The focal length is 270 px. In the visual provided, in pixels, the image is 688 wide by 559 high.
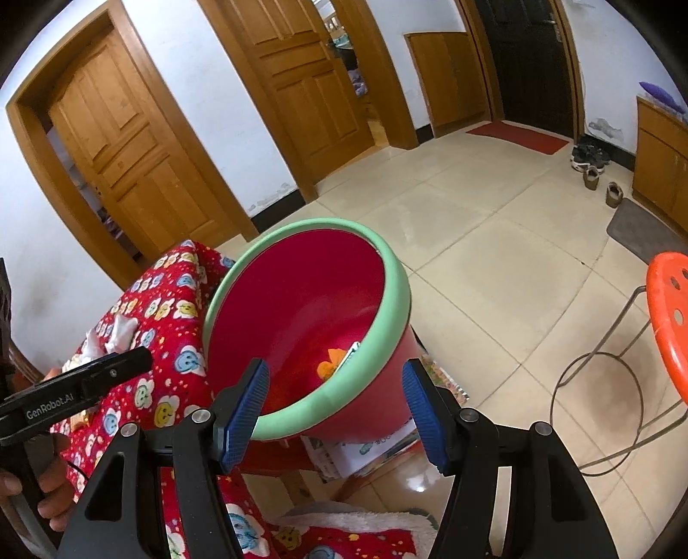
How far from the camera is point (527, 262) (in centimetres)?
76.1

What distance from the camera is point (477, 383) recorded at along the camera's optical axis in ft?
1.94

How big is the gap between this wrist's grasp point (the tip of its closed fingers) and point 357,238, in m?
0.17

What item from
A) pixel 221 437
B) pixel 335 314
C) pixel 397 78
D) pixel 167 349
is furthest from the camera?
pixel 397 78

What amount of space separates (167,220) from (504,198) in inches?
79.81

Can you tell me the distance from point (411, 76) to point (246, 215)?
5.025 ft

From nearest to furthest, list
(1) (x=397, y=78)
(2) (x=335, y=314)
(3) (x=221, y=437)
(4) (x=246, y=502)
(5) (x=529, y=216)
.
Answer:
(3) (x=221, y=437), (4) (x=246, y=502), (2) (x=335, y=314), (5) (x=529, y=216), (1) (x=397, y=78)

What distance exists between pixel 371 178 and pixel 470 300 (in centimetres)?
113.1

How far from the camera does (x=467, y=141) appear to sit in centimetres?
154.9

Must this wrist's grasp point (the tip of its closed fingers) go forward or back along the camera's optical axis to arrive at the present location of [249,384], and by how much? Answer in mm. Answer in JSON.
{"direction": "back", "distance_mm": 39}

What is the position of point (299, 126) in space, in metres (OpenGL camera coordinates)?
(-0.264, 1.154, -1.548)

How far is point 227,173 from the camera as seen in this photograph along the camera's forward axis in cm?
130.0

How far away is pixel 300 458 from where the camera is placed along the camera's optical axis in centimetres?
35.2

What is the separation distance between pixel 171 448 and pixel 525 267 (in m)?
0.99

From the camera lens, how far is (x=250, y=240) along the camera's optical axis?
63.11 inches

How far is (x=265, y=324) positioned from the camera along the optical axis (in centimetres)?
37.5

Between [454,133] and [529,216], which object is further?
[454,133]

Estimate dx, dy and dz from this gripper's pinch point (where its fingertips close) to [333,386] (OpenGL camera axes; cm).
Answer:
(-0.4, -2.2, -3.1)

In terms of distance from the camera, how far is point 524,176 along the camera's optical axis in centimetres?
107.7

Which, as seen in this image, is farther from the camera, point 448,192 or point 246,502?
point 448,192

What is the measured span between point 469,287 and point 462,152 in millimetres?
1213

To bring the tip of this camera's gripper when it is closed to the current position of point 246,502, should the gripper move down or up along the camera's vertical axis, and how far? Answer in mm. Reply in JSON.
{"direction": "down", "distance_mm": 99}

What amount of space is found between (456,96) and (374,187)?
1242mm

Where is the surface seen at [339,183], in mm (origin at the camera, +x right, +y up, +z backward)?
(10, 749, -1686)

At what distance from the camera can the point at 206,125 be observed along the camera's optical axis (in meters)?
1.08

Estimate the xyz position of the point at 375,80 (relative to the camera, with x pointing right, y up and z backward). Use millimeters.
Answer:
(267, 1555, -1452)

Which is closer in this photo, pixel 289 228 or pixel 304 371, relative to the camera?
pixel 289 228
